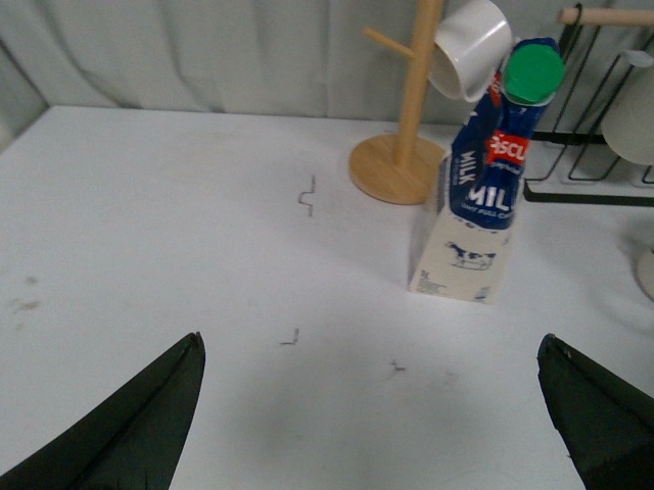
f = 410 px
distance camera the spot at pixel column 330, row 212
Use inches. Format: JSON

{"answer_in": 17.3}

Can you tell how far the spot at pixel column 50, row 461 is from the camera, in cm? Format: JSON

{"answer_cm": 6.1}

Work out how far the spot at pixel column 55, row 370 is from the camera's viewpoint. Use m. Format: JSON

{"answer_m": 0.312}

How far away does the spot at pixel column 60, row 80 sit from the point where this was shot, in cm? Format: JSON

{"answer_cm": 53.8}

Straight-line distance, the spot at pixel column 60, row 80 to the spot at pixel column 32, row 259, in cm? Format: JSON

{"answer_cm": 28.8}

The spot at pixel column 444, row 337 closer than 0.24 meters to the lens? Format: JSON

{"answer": false}

